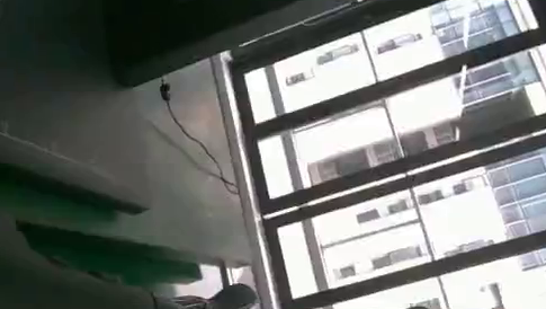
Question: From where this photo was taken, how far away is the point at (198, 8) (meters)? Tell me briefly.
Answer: Close to 0.54 m.

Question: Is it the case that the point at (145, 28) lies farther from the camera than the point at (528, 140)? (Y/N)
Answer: N

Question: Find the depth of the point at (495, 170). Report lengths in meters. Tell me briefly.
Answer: Close to 2.61 m.

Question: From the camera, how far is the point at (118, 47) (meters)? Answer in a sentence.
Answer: That's 0.55 m.

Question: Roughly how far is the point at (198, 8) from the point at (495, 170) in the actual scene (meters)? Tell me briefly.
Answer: About 2.46 m, straight-line.

